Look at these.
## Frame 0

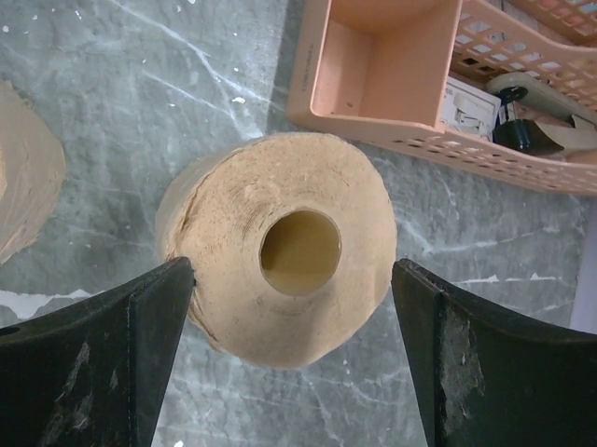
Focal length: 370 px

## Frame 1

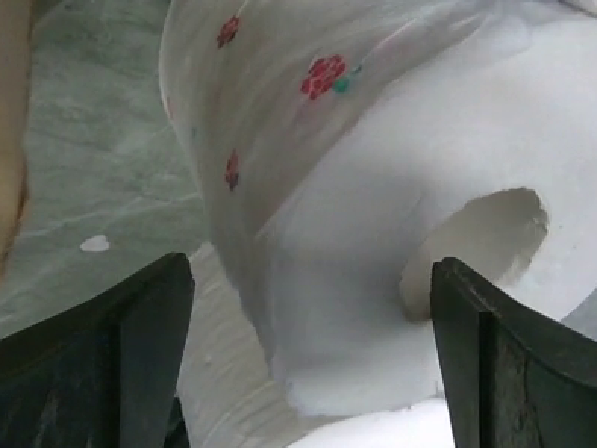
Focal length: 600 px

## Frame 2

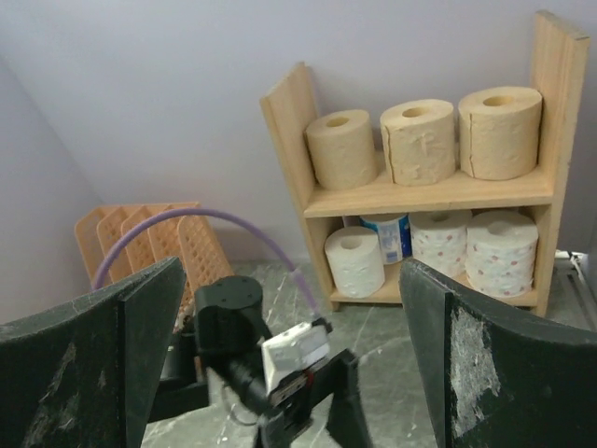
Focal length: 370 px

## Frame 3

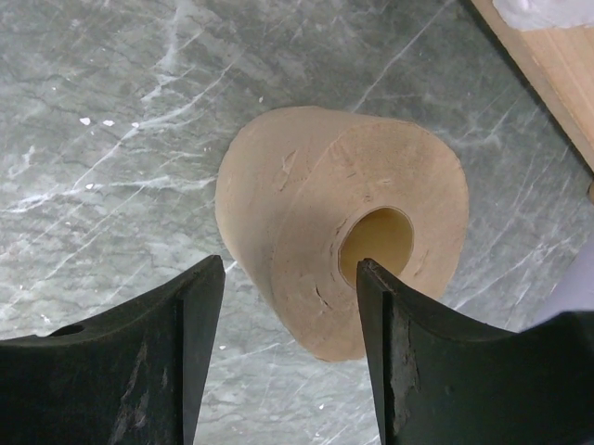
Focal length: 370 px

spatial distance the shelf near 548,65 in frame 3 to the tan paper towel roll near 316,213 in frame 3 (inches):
8
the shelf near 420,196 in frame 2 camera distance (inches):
23
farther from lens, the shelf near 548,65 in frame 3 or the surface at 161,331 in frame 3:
shelf near 548,65 in frame 3
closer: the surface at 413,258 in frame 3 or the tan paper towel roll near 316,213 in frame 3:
tan paper towel roll near 316,213 in frame 3
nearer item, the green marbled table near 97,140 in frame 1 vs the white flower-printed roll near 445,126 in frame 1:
white flower-printed roll
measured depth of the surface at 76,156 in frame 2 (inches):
39
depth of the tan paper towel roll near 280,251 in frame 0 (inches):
8
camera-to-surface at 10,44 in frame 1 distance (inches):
4
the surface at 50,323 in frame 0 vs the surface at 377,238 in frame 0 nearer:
surface at 50,323 in frame 0
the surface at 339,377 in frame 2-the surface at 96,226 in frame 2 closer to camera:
surface at 339,377 in frame 2
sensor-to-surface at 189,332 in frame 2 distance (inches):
16
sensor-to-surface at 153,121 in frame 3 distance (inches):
8
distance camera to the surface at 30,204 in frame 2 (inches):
34
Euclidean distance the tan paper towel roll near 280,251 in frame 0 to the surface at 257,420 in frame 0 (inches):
7
